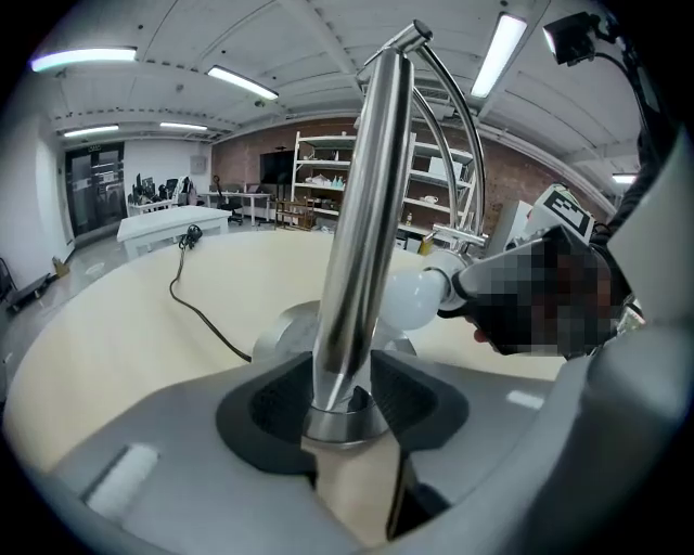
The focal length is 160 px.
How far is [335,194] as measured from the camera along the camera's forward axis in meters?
3.177

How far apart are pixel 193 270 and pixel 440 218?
340.4 centimetres

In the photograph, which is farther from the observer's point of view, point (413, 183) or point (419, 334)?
point (413, 183)

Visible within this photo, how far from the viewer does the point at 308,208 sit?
9.971ft

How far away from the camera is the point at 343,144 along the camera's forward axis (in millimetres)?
2571

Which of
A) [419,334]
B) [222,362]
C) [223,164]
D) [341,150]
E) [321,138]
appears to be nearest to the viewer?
[222,362]

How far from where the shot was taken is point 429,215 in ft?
8.981

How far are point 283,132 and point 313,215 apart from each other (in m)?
2.419

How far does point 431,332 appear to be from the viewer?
215 millimetres

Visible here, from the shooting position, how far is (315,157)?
10.083ft

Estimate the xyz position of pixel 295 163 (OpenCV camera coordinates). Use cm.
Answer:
(-87.3, -212.8, 267.1)

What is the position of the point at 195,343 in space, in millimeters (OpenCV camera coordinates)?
(-165, 77, 140)

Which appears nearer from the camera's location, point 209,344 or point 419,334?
point 209,344

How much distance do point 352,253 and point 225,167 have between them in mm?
6751

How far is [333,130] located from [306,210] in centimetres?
188.6

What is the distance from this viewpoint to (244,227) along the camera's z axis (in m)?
3.421

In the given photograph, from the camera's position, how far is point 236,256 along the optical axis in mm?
353
